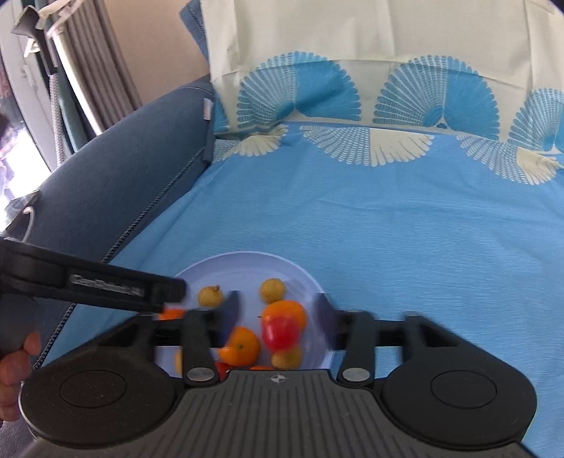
From where the picture was taken, the red tomato seen at (280, 331) is about 0.209 m away.
The z-distance from the camera to the plate seen at (246, 262) is 0.288 m.
From where the picture was taken, the blue cloth seen at (387, 218) is about 0.313 m away.
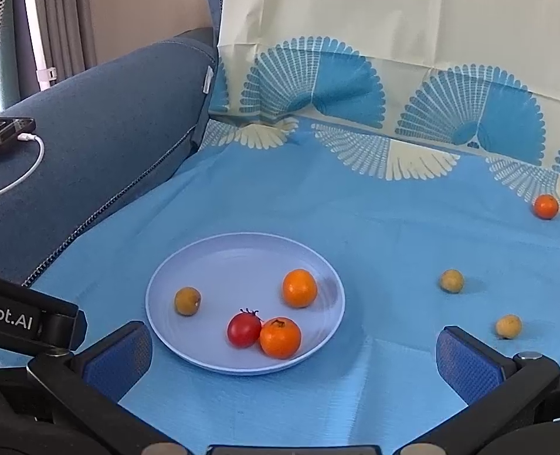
From where the picture was taken, the pale blue plate seen at (212, 258) is about 0.487 m away.
The z-distance from the camera to the blue sofa armrest seen at (94, 136) is 0.511 m.
From where the picture was taken, the red tomato seen at (244, 329) is about 0.388 m away.
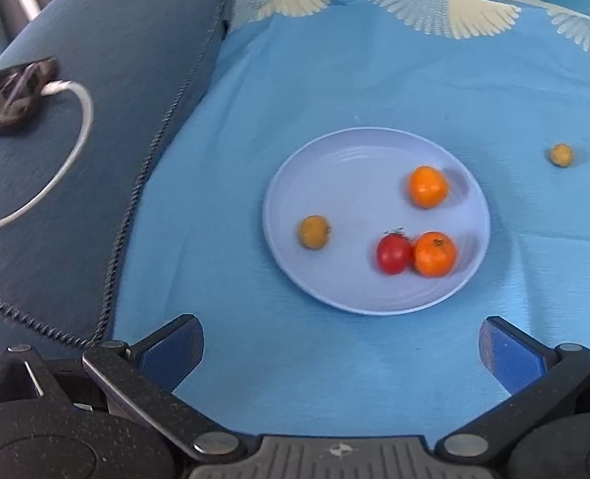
From where the picture was taken, the pale blue plate seen at (345, 178) is about 0.396 m away.
The z-distance from the camera to the point at (368, 250) is 0.359 m.
From where the picture was taken, the small tan fruit seen at (314, 232) is about 0.353 m away.
